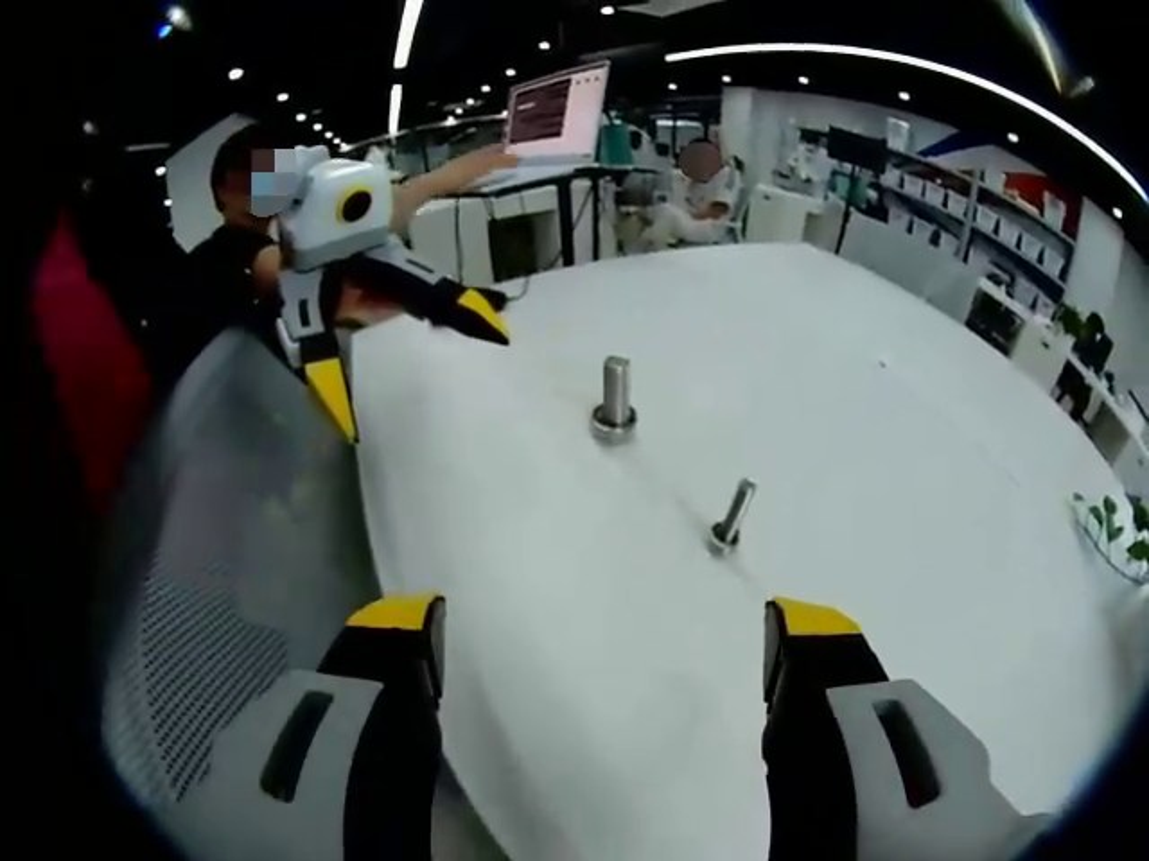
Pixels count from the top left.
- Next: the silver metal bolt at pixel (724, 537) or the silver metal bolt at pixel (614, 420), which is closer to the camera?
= silver metal bolt at pixel (724, 537)
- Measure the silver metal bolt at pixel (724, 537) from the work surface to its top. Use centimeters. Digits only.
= 6.1
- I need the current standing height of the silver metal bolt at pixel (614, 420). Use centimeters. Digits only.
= 6.7
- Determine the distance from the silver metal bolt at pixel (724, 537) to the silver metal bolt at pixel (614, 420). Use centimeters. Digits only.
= 12.0
